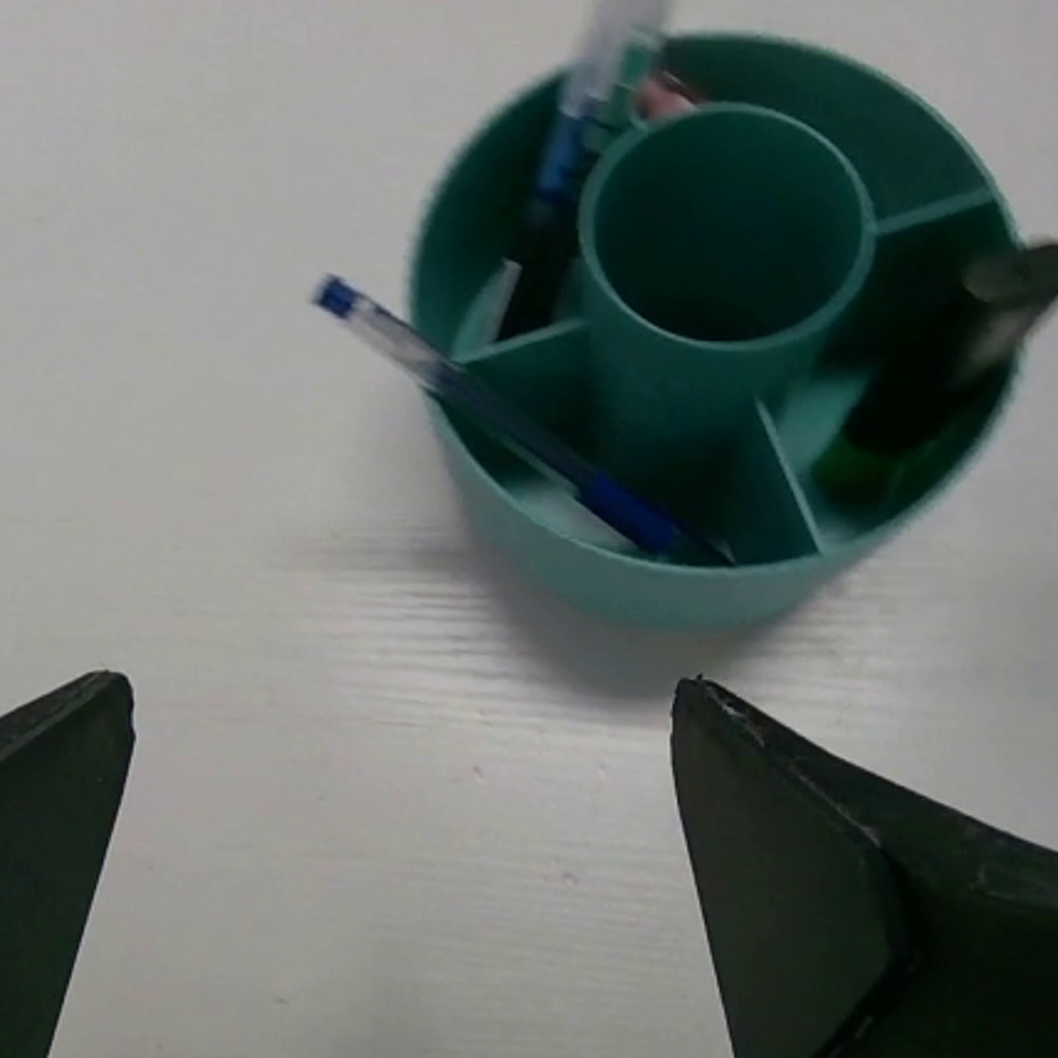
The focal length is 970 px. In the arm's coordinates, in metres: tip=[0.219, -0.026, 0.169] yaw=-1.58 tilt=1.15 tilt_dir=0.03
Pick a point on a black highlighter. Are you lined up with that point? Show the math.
Black highlighter: pixel (952, 357)
Spot straight below the gripper: (456, 778)
Gap right in the image: about 0.116 m
Gap up in the image: about 0.082 m
Image right, in the arm's axes = (cos(yaw), sin(yaw)) = (cos(-1.58), sin(-1.58)) = (-0.009, -1.000)
Image up, in the arm's axes = (-sin(yaw), cos(yaw)) = (1.000, -0.009)
Move = gap right * image right + gap up * image up = 0.116 * (-0.009, -1.000) + 0.082 * (1.000, -0.009) = (0.081, -0.117) m
Goal = tip + move = (0.219, -0.026) + (0.081, -0.117) = (0.300, -0.143) m
Length of the move = sqrt(0.081^2 + (-0.117)^2) = 0.142 m
Lined up (within 0.02 m)? 0.142 >= 0.02, so no
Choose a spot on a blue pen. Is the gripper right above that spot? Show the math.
Blue pen: pixel (629, 515)
Spot straight below the gripper: (456, 778)
Gap right in the image: about 0.049 m
Gap up in the image: about 0.061 m
Image right, in the arm's axes = (cos(yaw), sin(yaw)) = (cos(-1.58), sin(-1.58)) = (-0.009, -1.000)
Image up, in the arm's axes = (-sin(yaw), cos(yaw)) = (1.000, -0.009)
Move = gap right * image right + gap up * image up = 0.049 * (-0.009, -1.000) + 0.061 * (1.000, -0.009) = (0.061, -0.050) m
Goal = tip + move = (0.219, -0.026) + (0.061, -0.050) = (0.280, -0.076) m
Length of the move = sqrt(0.061^2 + (-0.050)^2) = 0.079 m
Lined up (within 0.02 m)? 0.079 >= 0.02, so no
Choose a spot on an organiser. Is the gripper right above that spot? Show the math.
Organiser: pixel (777, 270)
Spot straight below the gripper: (456, 778)
Gap right in the image: about 0.088 m
Gap up in the image: about 0.122 m
Image right, in the arm's axes = (cos(yaw), sin(yaw)) = (cos(-1.58), sin(-1.58)) = (-0.009, -1.000)
Image up, in the arm's axes = (-sin(yaw), cos(yaw)) = (1.000, -0.009)
Move = gap right * image right + gap up * image up = 0.088 * (-0.009, -1.000) + 0.122 * (1.000, -0.009) = (0.121, -0.089) m
Goal = tip + move = (0.219, -0.026) + (0.121, -0.089) = (0.340, -0.115) m
Length of the move = sqrt(0.121^2 + (-0.089)^2) = 0.150 m
Lined up (within 0.02 m)? 0.150 >= 0.02, so no
